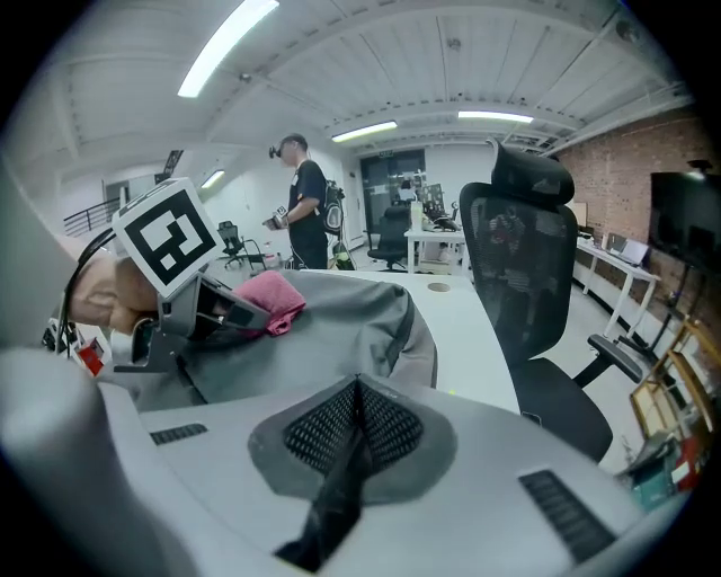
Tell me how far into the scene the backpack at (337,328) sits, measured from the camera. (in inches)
8.5 inches
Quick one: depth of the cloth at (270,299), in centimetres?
21.1 centimetres
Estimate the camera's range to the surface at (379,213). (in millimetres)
4688 millimetres
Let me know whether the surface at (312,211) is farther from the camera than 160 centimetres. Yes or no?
no
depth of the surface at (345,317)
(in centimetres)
22.5 centimetres
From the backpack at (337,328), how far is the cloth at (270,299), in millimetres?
97 millimetres
